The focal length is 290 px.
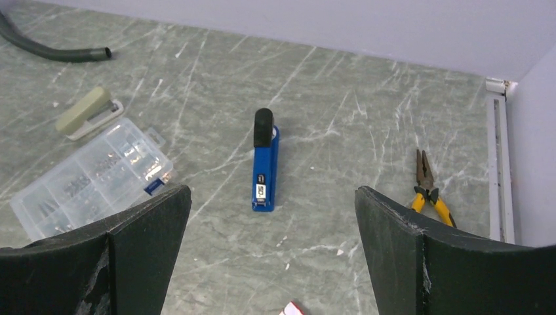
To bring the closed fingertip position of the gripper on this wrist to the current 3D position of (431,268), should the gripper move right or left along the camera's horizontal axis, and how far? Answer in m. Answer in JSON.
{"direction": "right", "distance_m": 0.044}

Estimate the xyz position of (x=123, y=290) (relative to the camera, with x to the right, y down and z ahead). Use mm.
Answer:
(-50, 42, 88)

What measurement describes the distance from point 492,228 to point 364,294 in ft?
0.682

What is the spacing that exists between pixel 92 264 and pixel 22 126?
63.7cm

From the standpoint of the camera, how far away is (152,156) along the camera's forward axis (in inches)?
17.26

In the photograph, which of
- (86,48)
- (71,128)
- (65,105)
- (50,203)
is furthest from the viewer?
(86,48)

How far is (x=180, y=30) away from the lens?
633 mm

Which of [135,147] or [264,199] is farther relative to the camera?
[135,147]

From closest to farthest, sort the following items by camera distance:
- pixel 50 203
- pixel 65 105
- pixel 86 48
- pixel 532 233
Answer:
pixel 532 233 < pixel 50 203 < pixel 65 105 < pixel 86 48

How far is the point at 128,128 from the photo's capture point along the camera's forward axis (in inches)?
18.21

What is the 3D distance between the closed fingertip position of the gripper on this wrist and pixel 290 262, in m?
0.273

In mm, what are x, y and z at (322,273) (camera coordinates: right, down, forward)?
(53, 157, 382)

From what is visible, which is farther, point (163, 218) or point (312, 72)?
point (312, 72)

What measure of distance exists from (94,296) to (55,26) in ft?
2.756

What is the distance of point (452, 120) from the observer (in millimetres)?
485

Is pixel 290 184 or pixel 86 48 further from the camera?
pixel 86 48

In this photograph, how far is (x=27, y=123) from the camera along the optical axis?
20.91 inches

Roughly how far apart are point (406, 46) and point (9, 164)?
0.743 m

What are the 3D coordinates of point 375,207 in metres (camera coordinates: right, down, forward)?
(0.038, 0.021, 0.116)

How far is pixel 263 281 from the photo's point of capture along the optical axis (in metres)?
0.380

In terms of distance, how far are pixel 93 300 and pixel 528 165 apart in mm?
563

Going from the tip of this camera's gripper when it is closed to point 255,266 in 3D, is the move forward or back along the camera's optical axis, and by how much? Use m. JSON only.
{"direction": "forward", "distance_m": 0.241}

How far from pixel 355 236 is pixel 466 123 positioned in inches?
11.05

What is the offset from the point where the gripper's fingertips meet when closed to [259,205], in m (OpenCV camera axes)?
(-0.029, 0.054, 0.267)

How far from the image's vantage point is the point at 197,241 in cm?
41.0

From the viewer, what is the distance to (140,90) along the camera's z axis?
1.820 ft

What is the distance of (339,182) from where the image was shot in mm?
442
